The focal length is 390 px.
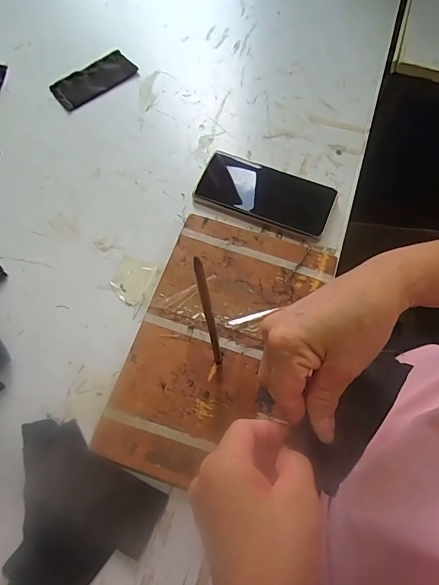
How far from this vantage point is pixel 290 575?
176 millimetres

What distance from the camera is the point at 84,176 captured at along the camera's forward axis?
1.621ft

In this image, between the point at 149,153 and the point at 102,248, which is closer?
the point at 102,248

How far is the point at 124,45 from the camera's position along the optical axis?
0.58m

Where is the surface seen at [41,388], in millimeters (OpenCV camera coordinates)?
(-181, 98, 398)

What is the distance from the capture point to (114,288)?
0.44 metres

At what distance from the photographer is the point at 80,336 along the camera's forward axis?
1.371 feet

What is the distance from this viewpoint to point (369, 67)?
0.56m

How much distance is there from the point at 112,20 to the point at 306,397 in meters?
0.63

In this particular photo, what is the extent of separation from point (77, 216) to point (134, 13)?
370 millimetres

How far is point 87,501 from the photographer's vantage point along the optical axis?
13.81 inches

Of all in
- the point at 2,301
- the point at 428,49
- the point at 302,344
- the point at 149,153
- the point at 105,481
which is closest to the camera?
the point at 302,344

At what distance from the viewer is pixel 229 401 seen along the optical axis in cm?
38.4

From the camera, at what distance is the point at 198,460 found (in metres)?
0.37

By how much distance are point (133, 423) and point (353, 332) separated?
0.24 meters

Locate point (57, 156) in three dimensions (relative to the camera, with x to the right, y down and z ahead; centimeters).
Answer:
(-20.9, -17.5, 50.7)

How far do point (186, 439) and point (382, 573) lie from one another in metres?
0.18

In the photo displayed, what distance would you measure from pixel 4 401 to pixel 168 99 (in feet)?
1.42

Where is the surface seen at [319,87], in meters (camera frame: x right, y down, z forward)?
(0.140, -0.287, 0.550)

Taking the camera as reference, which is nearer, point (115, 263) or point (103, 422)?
point (103, 422)

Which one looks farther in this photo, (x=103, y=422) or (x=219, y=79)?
(x=219, y=79)

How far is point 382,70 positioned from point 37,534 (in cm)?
69.9

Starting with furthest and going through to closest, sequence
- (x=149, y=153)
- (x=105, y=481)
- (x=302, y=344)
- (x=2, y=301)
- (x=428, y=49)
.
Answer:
(x=428, y=49) > (x=149, y=153) > (x=2, y=301) > (x=105, y=481) > (x=302, y=344)
